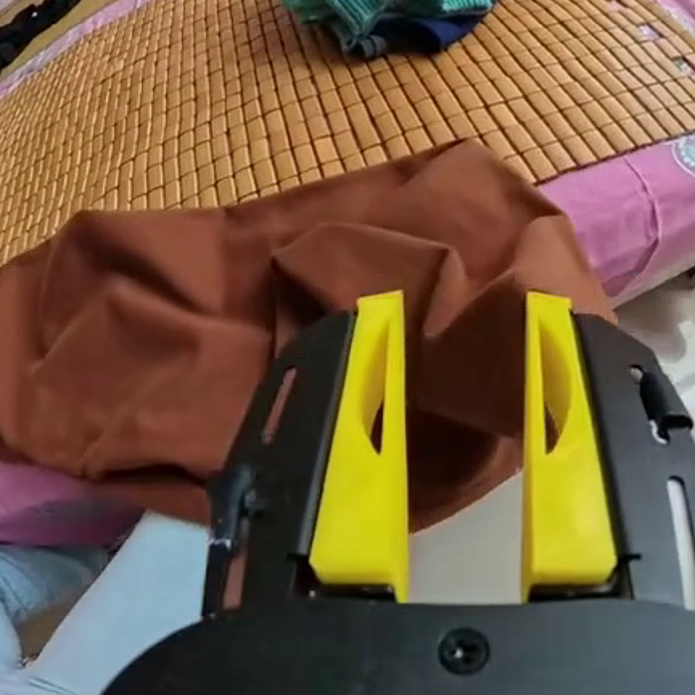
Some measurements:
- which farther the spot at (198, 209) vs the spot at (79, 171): spot at (79, 171)
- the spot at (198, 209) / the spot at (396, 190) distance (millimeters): 196
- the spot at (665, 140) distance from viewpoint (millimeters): 343
